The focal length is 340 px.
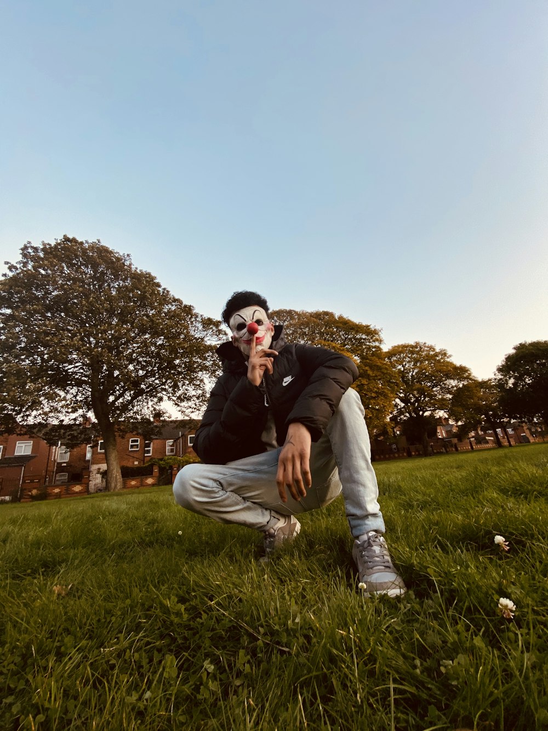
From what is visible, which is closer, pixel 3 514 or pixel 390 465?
pixel 3 514

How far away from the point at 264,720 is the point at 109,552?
2817 millimetres

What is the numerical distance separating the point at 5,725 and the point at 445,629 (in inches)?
67.5

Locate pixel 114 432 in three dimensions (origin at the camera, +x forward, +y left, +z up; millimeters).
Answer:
(22891, 10902, -4563)

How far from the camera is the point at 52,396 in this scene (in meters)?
18.8

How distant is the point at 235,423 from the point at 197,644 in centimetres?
145

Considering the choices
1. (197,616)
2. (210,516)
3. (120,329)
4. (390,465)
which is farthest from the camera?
(120,329)

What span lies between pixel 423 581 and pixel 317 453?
3.82ft

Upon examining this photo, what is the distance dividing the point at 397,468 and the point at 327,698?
1072 cm

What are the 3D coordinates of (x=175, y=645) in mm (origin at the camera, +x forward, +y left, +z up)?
(1624, 479, -1353)

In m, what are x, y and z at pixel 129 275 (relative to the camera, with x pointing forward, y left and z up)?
(23.05, 9.96, 6.21)

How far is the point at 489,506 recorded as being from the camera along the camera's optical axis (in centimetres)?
277

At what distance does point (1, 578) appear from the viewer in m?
2.71

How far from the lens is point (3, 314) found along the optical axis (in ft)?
63.4

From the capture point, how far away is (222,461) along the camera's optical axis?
3016 millimetres

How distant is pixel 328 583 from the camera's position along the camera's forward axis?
194cm

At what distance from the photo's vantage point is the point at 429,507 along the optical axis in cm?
332

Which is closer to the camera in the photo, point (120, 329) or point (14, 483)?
point (120, 329)

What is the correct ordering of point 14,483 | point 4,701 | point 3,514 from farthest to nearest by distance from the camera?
1. point 14,483
2. point 3,514
3. point 4,701

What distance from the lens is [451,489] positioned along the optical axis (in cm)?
410

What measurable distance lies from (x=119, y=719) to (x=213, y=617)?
613 millimetres

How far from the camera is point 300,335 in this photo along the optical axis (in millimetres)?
31438

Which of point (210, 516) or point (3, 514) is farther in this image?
point (3, 514)
